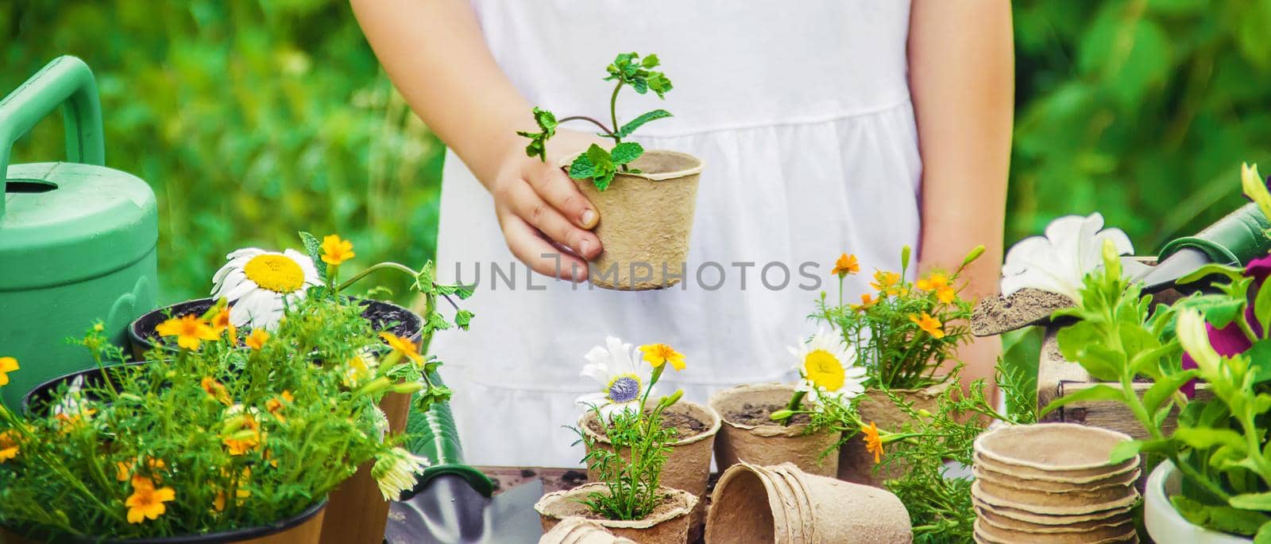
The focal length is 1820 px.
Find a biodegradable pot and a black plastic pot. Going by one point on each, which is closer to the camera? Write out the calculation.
Biodegradable pot: at (1052, 452), depth ~ 83.6 cm
Black plastic pot: at (200, 306), depth ~ 95.2 cm
Comparison: 83.6 < 95.2
Closer: biodegradable pot
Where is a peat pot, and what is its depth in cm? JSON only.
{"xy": [645, 221], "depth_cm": 103.0}
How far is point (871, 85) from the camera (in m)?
1.351
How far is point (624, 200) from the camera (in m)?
1.027
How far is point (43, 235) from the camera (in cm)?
89.0
